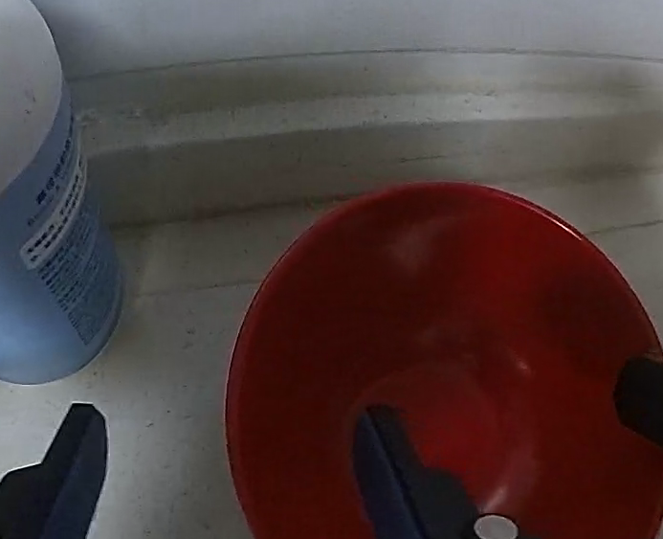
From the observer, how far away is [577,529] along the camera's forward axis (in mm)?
143

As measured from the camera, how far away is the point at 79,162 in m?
0.115

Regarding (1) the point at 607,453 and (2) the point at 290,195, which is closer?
(1) the point at 607,453

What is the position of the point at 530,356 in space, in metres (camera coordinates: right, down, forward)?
(0.063, 0.027, 0.176)

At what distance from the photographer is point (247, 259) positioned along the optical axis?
0.208m

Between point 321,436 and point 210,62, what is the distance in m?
0.113

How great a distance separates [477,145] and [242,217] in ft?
0.305

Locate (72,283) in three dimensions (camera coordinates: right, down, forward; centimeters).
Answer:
(-6.1, 0.3, 12.9)

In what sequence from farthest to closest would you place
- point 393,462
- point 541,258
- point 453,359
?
point 453,359 → point 541,258 → point 393,462

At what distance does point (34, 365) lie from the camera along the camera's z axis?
14.9cm

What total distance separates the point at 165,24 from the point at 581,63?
15.5 cm

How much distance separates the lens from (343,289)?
0.157 m

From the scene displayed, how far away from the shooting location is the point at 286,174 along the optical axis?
0.202m

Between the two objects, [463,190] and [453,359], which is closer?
[463,190]

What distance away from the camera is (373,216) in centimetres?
15.2

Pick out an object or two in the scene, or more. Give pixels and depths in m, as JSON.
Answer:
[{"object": "red bowl", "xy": [476, 307], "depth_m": 0.178}]

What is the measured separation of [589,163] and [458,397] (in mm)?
134

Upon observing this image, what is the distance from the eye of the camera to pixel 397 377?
18.1 cm
